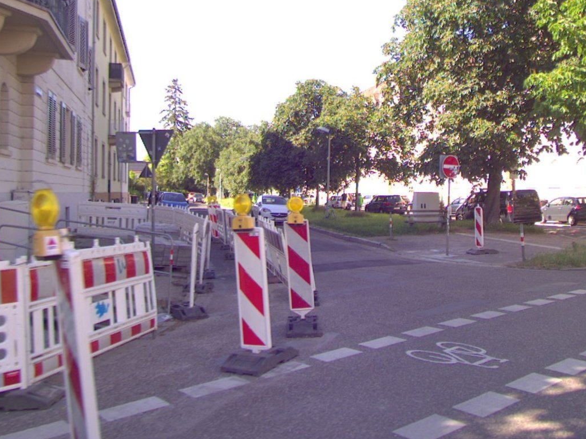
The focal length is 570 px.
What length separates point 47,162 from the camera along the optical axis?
14.5 m

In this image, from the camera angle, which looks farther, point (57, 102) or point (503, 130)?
point (503, 130)

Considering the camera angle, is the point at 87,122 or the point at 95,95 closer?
the point at 87,122

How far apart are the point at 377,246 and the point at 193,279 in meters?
9.97

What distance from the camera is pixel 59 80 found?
632 inches

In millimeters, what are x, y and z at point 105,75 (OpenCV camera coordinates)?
(-10370, -7683, 31299)

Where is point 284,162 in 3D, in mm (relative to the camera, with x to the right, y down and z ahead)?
(-526, -3830, 38878)

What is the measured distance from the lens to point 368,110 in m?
30.6

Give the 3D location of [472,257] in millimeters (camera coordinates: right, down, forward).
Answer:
(4544, 921, 14310)

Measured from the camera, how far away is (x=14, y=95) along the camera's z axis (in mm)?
11991

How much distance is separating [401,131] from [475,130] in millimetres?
4622

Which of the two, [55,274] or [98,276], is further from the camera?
[98,276]

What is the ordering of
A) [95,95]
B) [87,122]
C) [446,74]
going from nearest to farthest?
[446,74]
[87,122]
[95,95]

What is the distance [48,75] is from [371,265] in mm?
9323

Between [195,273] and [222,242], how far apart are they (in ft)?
28.6

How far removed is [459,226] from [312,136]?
12340mm

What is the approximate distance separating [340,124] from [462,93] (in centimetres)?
951

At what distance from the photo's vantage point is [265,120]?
49847mm

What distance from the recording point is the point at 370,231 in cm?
2034

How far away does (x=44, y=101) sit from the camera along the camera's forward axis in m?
14.0

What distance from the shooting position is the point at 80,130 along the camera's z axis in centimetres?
2024

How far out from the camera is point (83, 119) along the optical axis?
2093 cm

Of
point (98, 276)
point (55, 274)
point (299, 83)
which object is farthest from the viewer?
point (299, 83)
